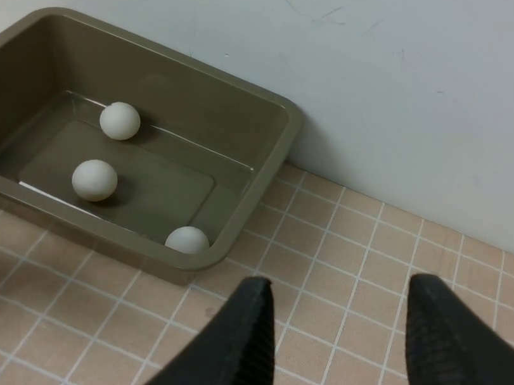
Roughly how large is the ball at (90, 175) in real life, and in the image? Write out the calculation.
Physical span ≈ 3.9 cm
Edge pixels: (82, 163), (106, 198)
Apparent span = sqrt((106 - 82)^2 + (198 - 163)^2) = 42 px
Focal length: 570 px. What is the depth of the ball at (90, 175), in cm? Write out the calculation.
Distance from the camera = focal length * physical span / apparent span = 570 * 3.9 / 42 = 52.9 cm
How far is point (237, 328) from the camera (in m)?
0.092
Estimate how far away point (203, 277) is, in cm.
54.6
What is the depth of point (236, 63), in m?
0.599
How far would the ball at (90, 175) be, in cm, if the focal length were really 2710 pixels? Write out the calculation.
Distance from the camera = focal length * physical span / apparent span = 2710 * 3.9 / 42 = 251.6 cm
